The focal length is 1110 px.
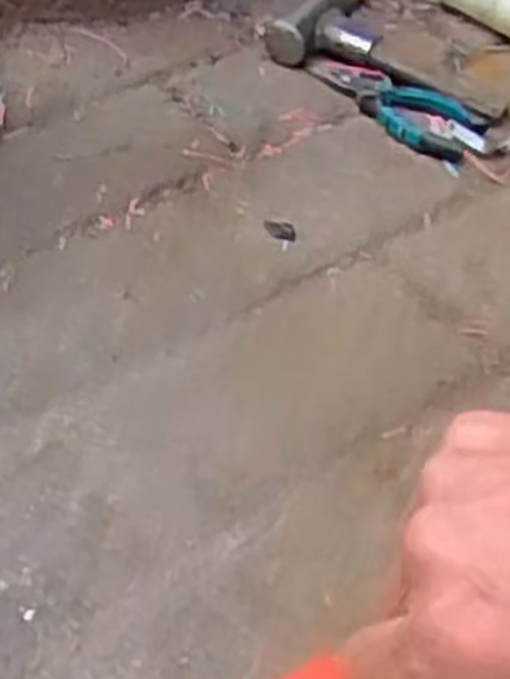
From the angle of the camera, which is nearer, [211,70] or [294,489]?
[294,489]

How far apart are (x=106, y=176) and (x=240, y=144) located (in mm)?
115

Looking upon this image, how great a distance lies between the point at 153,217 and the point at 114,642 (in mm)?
324

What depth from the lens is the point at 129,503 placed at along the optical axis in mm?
629

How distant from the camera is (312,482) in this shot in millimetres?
658

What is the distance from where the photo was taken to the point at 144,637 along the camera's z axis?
1.911 feet

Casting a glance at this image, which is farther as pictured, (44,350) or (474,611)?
(44,350)

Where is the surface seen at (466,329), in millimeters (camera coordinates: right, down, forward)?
(138, -8, 745)

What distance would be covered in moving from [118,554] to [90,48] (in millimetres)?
500

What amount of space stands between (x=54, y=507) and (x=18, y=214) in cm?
25.2

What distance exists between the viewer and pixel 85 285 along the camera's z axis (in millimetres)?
744

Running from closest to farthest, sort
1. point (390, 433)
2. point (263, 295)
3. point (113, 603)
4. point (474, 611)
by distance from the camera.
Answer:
point (474, 611) < point (113, 603) < point (390, 433) < point (263, 295)

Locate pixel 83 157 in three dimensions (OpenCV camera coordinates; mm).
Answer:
(-132, -141, 842)

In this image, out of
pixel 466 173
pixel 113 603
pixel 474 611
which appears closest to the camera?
pixel 474 611

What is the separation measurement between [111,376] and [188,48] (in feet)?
1.272

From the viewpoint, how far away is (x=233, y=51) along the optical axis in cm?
96.4

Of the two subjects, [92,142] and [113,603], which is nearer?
[113,603]

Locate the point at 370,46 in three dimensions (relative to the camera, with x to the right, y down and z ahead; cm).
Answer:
(9.9, -24.9, 93.0)

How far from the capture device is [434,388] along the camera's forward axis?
710mm

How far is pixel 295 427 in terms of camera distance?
68.5cm

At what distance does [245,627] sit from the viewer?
589 millimetres

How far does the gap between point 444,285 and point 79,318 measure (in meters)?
0.246

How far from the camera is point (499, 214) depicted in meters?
0.814
